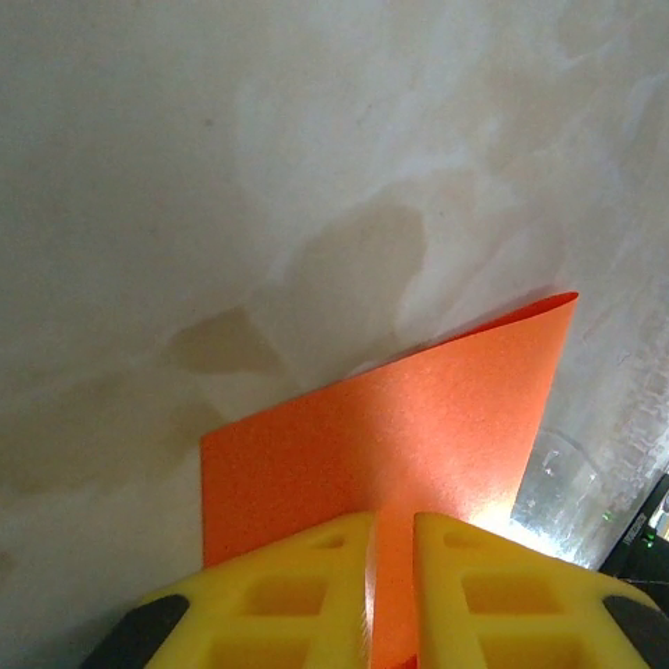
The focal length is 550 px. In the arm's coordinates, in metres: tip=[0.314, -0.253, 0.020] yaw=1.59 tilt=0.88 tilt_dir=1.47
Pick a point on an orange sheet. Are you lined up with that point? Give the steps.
Orange sheet: at (431, 431)
Where the gripper would land if lowered straight down: (370, 523)
Error right in the picture ≈ 0.016 m
Error up in the picture ≈ 0.011 m
Picture right, in the arm's axes = (cos(yaw), sin(yaw)) = (cos(1.59), sin(1.59)) = (-0.019, 1.000)
Picture up, in the arm's axes = (-sin(yaw), cos(yaw)) = (-1.000, -0.019)
Move = error right × picture right + error up × picture up = 0.016 × (-0.019, 1.000) + 0.011 × (-1.000, -0.019) = (-0.011, 0.016) m
Target = tip + move = (0.314, -0.253) + (-0.011, 0.016) = (0.303, -0.237) m
Distance to move = √((-0.011)² + 0.016²) = 0.019 m
Lined up (within 0.02 m)? 0.019 < 0.02, so yes
